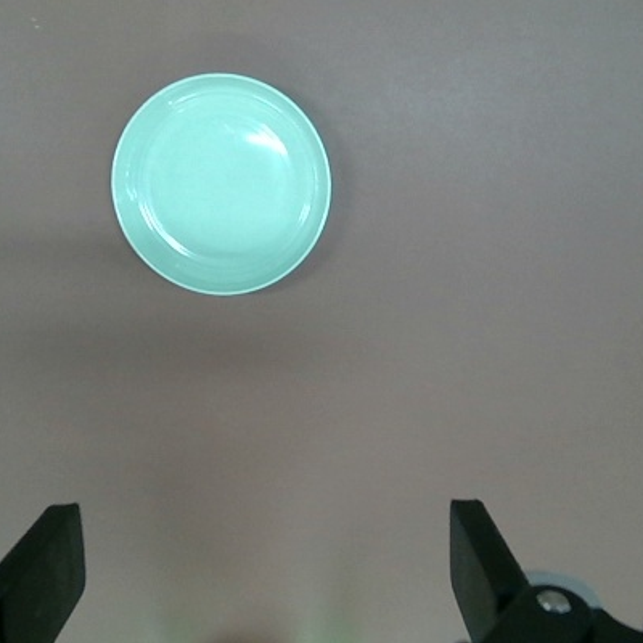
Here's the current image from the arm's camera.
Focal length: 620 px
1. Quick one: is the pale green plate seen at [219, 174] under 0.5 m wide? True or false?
true
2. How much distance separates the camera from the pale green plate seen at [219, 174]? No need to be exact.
0.58 m, roughly.
